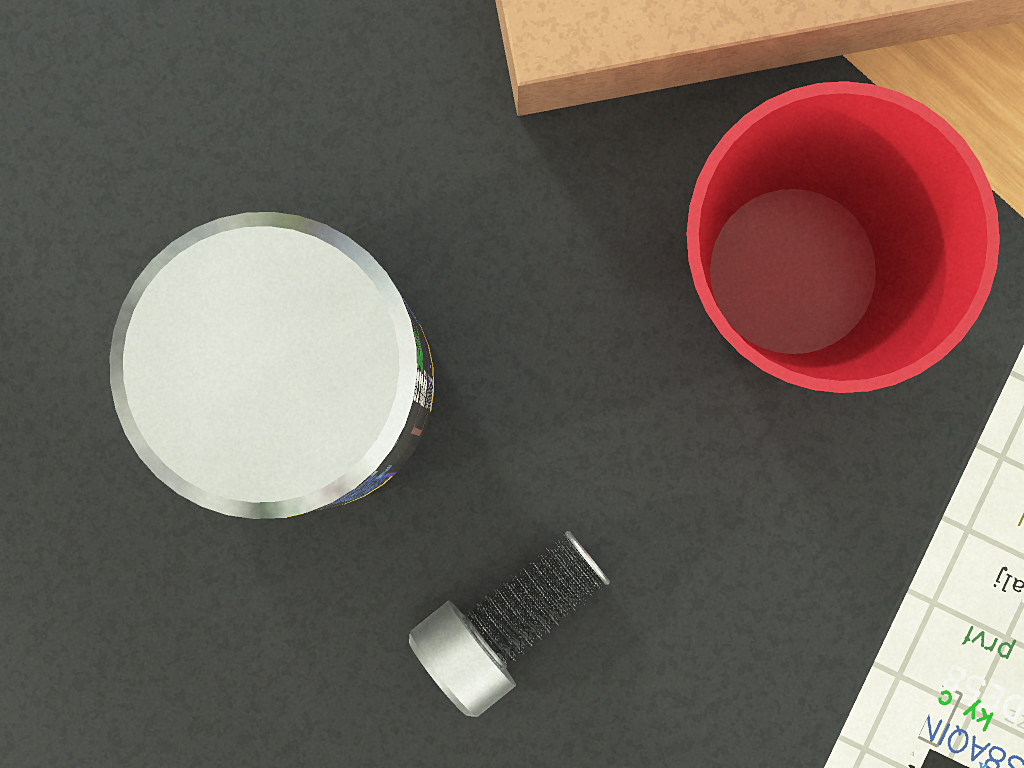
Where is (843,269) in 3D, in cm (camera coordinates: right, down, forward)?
(9.7, -3.4, 56.7)

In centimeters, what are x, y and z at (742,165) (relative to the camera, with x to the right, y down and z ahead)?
(6.2, -5.9, 51.7)

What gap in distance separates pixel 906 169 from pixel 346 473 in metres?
0.174

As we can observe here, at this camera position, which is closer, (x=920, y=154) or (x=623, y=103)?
(x=920, y=154)

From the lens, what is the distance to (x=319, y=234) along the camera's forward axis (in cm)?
46.2

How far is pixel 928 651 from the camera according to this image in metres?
1.388

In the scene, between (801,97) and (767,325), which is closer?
(801,97)

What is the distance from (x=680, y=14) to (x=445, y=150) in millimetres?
86

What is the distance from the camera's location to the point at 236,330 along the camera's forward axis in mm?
460

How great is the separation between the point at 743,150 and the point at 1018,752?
0.989 meters

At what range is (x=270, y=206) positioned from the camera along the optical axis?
0.572 metres

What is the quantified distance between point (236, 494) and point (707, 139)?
195mm

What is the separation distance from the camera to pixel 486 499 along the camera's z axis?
0.568m

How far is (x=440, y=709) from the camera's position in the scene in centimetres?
56.5

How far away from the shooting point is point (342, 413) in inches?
18.07

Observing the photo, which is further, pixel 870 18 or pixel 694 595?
pixel 694 595

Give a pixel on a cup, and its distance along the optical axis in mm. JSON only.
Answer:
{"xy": [843, 237], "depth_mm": 567}

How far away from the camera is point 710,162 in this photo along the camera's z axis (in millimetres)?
482
